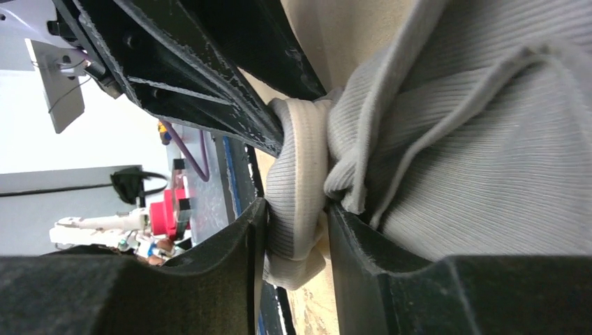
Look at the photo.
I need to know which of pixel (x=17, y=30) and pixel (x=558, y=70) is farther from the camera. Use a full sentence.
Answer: Of pixel (x=17, y=30) and pixel (x=558, y=70), the one sitting further away is pixel (x=17, y=30).
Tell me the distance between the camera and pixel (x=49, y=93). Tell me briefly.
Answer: Pixel (x=49, y=93) appears at a camera distance of 99 cm.
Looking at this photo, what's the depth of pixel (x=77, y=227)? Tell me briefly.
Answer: Judging by eye, pixel (x=77, y=227) is 93 cm from the camera.
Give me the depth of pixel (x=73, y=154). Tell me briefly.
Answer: The picture puts pixel (x=73, y=154) at a depth of 229 cm.
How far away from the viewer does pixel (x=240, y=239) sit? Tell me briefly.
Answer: The z-distance from the camera to pixel (x=240, y=239) is 9 cm.
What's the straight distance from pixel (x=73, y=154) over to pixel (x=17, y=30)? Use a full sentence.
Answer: The direct distance between pixel (x=73, y=154) and pixel (x=17, y=30) works out to 250 cm.
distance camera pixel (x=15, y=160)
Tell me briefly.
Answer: The picture puts pixel (x=15, y=160) at a depth of 216 cm.
